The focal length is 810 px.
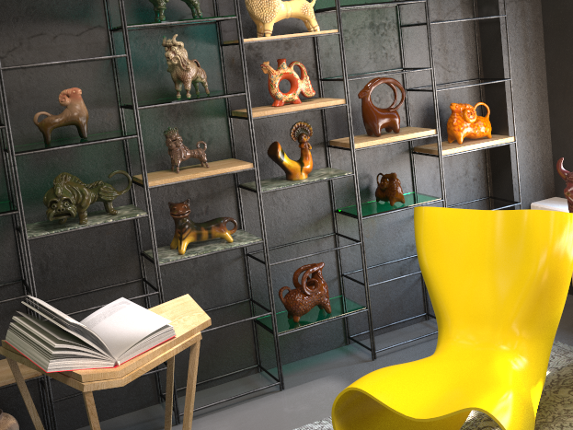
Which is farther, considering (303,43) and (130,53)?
(303,43)

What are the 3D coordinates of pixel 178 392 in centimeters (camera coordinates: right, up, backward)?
(-50, -82, -397)

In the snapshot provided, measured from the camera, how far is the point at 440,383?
2.89 m

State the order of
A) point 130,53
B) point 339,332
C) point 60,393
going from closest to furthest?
point 130,53
point 60,393
point 339,332

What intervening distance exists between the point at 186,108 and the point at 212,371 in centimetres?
127

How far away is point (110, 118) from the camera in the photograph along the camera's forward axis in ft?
11.9

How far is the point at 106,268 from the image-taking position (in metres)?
3.73

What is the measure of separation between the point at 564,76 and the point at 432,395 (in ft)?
7.30

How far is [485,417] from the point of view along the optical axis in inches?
132

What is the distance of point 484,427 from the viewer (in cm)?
328

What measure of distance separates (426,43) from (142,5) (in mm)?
1532

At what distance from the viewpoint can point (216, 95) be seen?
139 inches

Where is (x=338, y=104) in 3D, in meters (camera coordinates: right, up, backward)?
(0.25, 0.52, -3.79)

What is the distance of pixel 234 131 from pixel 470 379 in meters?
1.66

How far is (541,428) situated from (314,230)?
1471mm

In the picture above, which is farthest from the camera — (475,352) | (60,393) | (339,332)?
(339,332)

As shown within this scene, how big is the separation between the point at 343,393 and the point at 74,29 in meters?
1.91

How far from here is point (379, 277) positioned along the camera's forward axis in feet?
14.2

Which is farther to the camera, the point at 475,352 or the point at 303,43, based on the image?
the point at 303,43

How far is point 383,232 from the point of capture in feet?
14.1

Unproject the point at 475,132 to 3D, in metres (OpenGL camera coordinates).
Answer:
(1.00, 0.43, -4.21)

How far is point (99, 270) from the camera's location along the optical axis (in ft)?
12.2

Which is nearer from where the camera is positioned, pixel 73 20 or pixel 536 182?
pixel 73 20
